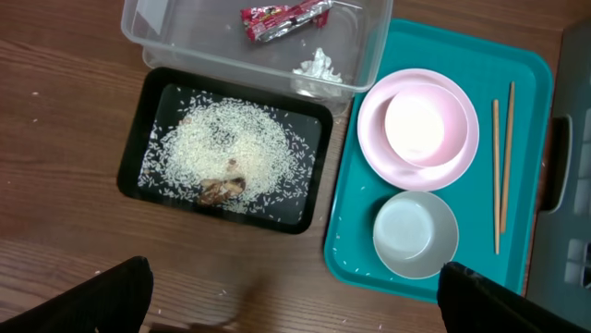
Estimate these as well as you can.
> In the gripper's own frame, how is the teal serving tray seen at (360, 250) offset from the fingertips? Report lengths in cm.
In the gripper's frame, the offset from the fingertips to the teal serving tray seen at (360, 250) is 9.6 centimetres to the right, 23.5 centimetres down and 27.7 centimetres forward.
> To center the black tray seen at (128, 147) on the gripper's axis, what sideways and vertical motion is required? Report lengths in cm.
To line the gripper up with the black tray seen at (128, 147) in its own frame, it should move 22.9 centimetres to the left and 8.3 centimetres down.
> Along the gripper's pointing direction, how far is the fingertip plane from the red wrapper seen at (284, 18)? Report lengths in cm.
40.1 centimetres more.
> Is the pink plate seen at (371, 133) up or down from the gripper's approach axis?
In the tool frame, pointing straight at the pink plate seen at (371, 133) requires the gripper to move down.
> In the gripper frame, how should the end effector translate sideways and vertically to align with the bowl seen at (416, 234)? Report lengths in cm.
The in-plane displacement from the gripper axis to the bowl seen at (416, 234) amounts to 18.0 centimetres to the right and 21.6 centimetres down.
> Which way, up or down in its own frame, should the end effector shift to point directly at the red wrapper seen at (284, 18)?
To aim directly at the red wrapper seen at (284, 18), the end effector must shift, in its own frame, up.
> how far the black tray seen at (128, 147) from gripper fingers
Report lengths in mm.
Close to 392 millimetres.
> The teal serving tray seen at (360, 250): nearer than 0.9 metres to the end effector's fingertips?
yes
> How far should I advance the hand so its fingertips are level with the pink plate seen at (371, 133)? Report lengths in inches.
Looks like 14.1 inches.
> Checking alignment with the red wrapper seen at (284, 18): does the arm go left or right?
That's left.
